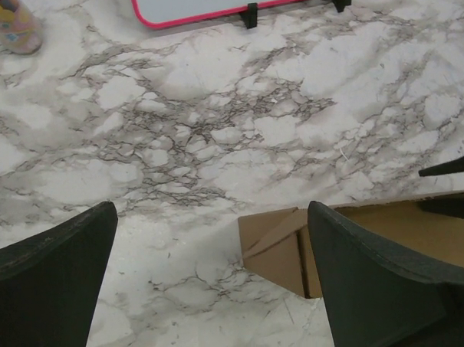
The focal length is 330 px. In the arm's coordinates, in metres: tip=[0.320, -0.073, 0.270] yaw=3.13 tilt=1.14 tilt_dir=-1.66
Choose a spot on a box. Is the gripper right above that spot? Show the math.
Box: pixel (450, 239)
Where the gripper would land: (183, 239)
Offset right in the picture ≈ 0.188 m
Offset up in the picture ≈ -0.010 m
Picture right, in the arm's axes = (cos(yaw), sin(yaw)) = (cos(3.13), sin(3.13)) = (-1.000, 0.012)
Picture up, in the arm's axes = (-sin(yaw), cos(yaw)) = (-0.012, -1.000)
Move = offset right * picture right + offset up * picture up = 0.188 * (-1.000, 0.012) + (-0.010) * (-0.012, -1.000) = (-0.188, 0.012) m
Target = tip + move = (0.320, -0.073) + (-0.188, 0.012) = (0.132, -0.061) m
Distance to move = sqrt((-0.188)^2 + 0.012^2) = 0.188 m
Lined up (within 0.02 m)? 0.188 >= 0.02, so no
